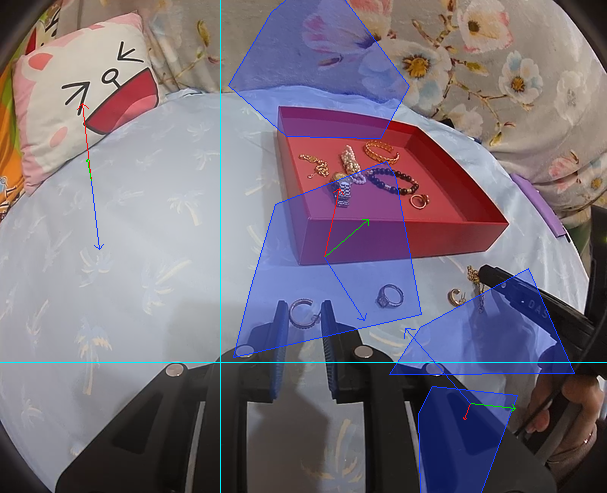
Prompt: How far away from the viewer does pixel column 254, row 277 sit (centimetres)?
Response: Roughly 16.6 cm

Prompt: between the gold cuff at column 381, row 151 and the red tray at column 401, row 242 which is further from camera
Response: The gold cuff

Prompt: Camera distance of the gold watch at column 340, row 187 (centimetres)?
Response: Roughly 22.6 cm

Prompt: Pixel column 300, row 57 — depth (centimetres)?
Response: Roughly 38.4 cm

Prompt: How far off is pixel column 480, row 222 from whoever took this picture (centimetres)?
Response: Roughly 17.6 cm

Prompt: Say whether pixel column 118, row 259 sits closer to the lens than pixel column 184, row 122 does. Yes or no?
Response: Yes

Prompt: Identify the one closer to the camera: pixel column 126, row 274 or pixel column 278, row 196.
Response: Pixel column 126, row 274

